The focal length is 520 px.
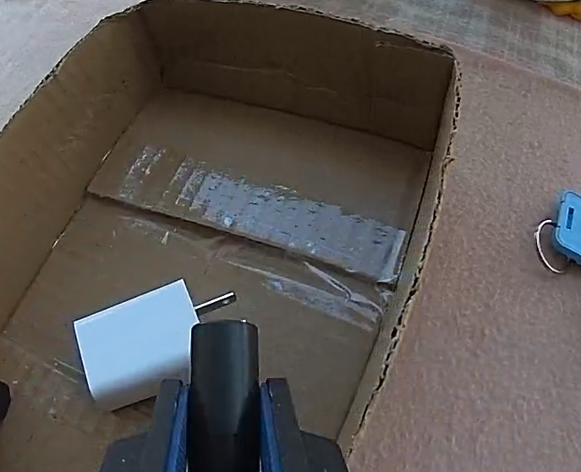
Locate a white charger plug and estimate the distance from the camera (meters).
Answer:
(131, 354), 0.174 meters

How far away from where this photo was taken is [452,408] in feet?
0.62

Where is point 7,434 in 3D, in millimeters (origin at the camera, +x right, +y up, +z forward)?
(-115, -82, 180)

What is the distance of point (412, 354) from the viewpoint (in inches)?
7.89

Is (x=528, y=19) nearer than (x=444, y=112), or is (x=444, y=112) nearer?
(x=444, y=112)

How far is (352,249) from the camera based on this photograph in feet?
0.71

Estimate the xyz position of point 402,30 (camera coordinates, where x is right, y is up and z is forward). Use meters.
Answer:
(0.073, 0.129, 0.306)

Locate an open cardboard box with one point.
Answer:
(426, 189)

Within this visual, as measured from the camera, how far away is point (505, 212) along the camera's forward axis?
0.23 m

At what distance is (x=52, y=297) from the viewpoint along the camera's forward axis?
21.4 centimetres

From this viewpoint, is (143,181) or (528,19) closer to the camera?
(143,181)

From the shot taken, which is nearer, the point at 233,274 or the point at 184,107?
the point at 233,274

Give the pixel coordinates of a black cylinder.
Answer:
(221, 426)

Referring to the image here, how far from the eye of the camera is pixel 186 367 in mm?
176

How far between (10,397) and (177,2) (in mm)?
195

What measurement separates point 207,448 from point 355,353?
0.325ft

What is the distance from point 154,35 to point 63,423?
0.630ft

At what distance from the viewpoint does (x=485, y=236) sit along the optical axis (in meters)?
0.23

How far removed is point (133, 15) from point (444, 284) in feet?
0.63

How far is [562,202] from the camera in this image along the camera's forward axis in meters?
0.23
